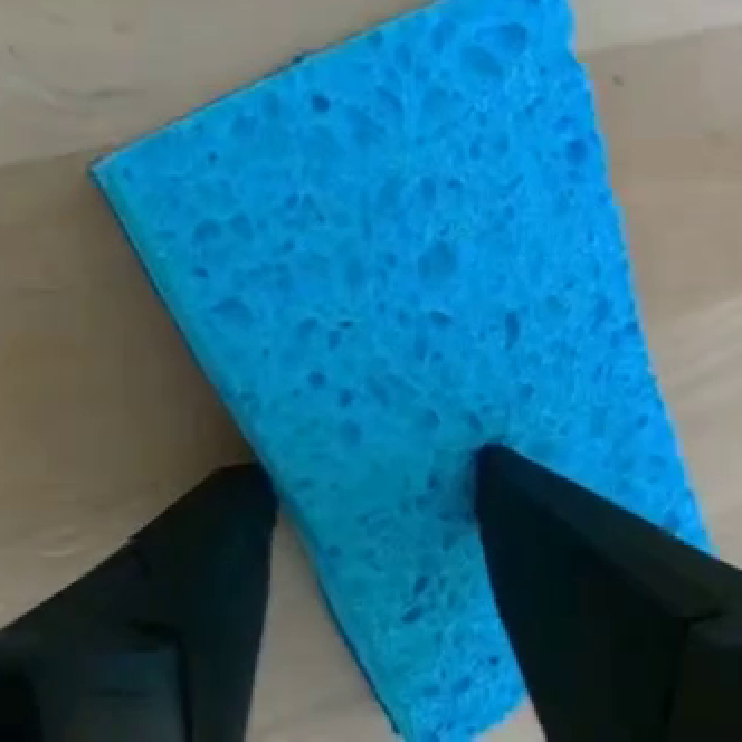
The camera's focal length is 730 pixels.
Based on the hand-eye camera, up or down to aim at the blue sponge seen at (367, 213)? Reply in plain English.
Shift up.
